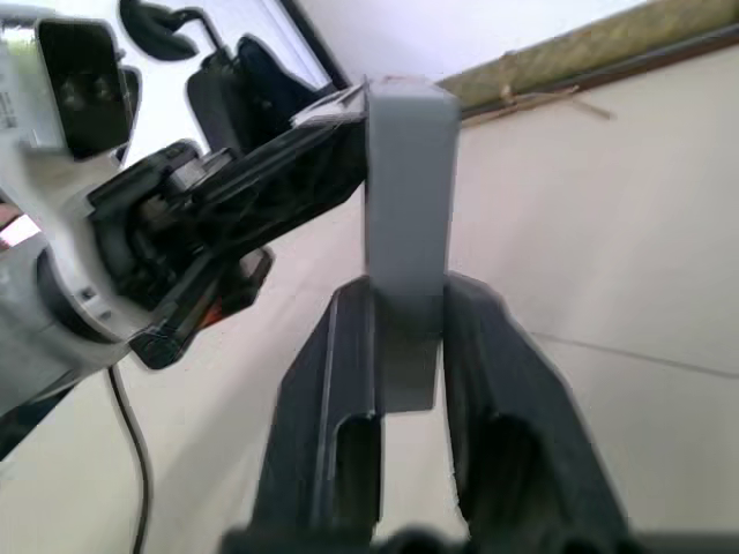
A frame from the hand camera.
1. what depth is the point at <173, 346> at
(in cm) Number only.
10.8
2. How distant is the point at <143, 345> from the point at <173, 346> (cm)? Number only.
0.7
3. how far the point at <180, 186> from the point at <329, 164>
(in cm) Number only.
5.0
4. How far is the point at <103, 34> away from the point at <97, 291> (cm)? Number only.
8.0
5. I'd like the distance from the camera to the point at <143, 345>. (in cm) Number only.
10.8
